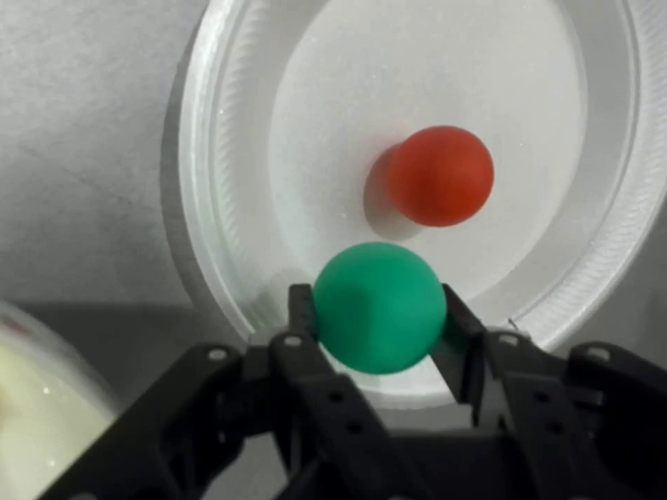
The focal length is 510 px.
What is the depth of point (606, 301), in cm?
28.5
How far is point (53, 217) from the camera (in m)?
0.188
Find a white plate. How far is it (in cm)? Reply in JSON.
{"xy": [324, 77], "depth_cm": 19.8}
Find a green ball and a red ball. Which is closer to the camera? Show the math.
Green ball: at (379, 301), depth ≈ 13.7 cm
Red ball: at (438, 176), depth ≈ 18.5 cm
Compare the depths: 13.7 < 18.5
Closer: green ball
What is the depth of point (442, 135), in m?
0.189
